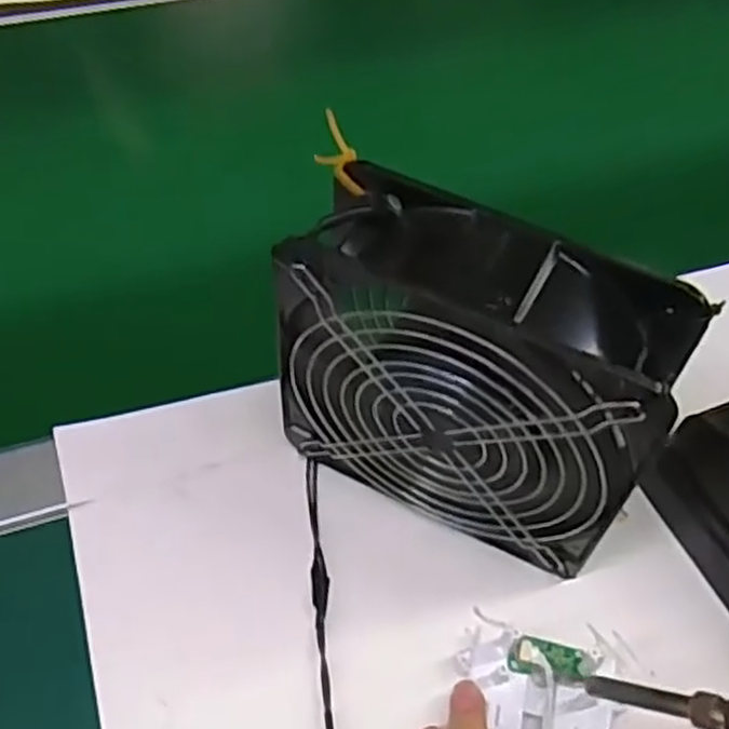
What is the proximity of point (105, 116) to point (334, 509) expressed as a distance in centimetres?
84.3

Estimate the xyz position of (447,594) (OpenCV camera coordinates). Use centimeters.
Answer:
(3.8, 10.4, 37.6)

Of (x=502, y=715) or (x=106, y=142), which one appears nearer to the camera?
(x=502, y=715)

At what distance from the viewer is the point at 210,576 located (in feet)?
1.21

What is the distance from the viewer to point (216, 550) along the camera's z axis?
1.229ft

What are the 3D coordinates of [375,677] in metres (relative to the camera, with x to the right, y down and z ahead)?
(0.005, 0.130, 0.346)

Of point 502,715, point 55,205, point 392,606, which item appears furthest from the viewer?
point 55,205

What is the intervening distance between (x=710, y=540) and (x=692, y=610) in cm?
3.2

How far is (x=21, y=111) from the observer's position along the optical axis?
3.274ft

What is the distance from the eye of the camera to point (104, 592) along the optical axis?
36.2cm

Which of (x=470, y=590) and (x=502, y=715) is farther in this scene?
(x=470, y=590)

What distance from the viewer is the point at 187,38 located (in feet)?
3.59

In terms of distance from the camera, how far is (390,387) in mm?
323

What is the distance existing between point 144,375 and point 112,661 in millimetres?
861

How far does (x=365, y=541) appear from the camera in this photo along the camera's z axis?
0.39 meters

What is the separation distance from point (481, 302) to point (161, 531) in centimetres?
18.8

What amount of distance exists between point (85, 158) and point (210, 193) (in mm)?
178

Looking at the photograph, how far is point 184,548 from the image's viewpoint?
37.3 cm

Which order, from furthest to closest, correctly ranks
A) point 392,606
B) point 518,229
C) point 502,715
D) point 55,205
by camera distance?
point 55,205 > point 392,606 > point 502,715 > point 518,229

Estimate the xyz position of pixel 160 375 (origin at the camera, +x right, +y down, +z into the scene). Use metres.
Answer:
(-0.291, 0.015, 1.192)

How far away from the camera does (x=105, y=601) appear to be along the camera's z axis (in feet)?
1.18

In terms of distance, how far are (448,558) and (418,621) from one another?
36mm

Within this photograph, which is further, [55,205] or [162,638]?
[55,205]
